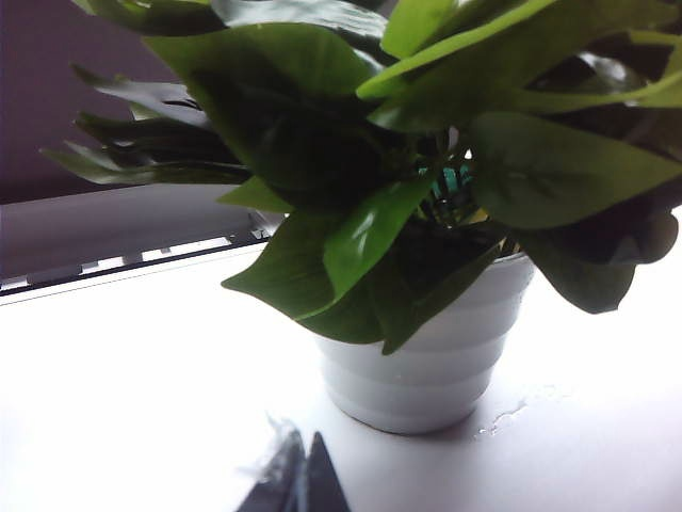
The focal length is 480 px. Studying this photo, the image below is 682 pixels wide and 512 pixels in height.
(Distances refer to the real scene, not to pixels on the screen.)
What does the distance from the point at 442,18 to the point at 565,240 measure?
0.258 ft

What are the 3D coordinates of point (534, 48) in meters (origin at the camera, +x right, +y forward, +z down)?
(0.043, 0.113, -0.048)

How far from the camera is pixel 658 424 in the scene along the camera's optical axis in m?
0.322

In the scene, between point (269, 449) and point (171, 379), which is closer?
point (269, 449)

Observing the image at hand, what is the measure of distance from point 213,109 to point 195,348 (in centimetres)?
27.0

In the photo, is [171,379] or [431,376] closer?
[431,376]

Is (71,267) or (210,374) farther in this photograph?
(71,267)

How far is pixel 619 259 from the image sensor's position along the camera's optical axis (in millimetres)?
143

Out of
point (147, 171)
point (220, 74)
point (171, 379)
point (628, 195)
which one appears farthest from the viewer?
point (171, 379)

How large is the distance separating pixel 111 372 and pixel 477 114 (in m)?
0.332

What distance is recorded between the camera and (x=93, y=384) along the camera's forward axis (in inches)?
13.48

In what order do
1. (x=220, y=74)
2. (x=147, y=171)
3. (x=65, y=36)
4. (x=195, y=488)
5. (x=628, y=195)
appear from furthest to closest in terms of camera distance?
(x=65, y=36) > (x=195, y=488) > (x=147, y=171) > (x=220, y=74) > (x=628, y=195)

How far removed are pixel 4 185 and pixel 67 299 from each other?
0.169 metres

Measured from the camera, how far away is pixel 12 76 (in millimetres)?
473

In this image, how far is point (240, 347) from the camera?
1.253 ft

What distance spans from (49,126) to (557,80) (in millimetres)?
535

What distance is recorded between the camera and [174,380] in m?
0.347

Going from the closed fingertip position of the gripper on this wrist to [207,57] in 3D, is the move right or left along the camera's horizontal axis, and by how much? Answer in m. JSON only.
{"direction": "left", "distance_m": 0.033}

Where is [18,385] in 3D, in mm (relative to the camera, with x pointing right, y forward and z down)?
(-232, 340, 90)

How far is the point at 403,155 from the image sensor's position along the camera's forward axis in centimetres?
16.3

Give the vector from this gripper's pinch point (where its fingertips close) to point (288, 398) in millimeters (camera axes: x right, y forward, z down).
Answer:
(-33, 238, 59)

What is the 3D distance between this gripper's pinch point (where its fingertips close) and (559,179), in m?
0.085

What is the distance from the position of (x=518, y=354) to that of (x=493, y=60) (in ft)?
1.019

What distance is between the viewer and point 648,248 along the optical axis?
143 mm

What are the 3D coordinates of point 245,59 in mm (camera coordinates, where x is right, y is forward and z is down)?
(-31, 144, -59)

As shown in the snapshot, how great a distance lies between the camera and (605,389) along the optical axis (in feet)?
1.150

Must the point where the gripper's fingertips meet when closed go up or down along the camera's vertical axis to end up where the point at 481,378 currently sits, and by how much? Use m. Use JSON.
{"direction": "down", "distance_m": 0.035}
